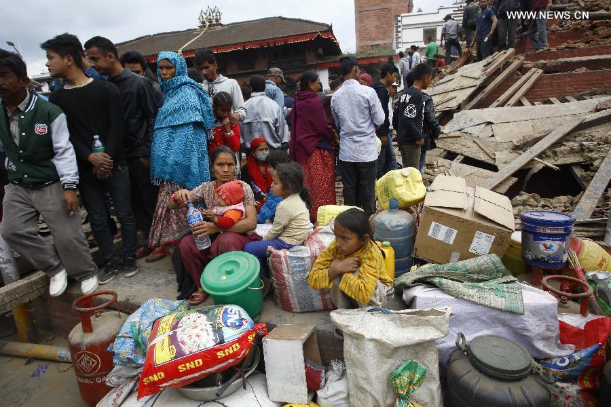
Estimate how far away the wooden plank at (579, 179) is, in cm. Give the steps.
Edges: (572, 164), (585, 189)
Physical span: about 41.5 cm
Span in the image = sqrt((585 - 572)^2 + (189 - 164)^2) = 28 px
Focal length: about 370 px
Depth = focal length * physical span / span in the image = 370 * 41.5 / 28 = 548.4 cm
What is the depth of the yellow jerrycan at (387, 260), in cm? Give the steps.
Edges: (380, 242), (393, 280)
Physical span: about 30.0 cm
Span in the image = sqrt((393 - 380)^2 + (280 - 242)^2) = 40 px
Depth = focal length * physical span / span in the image = 370 * 30.0 / 40 = 277.5 cm
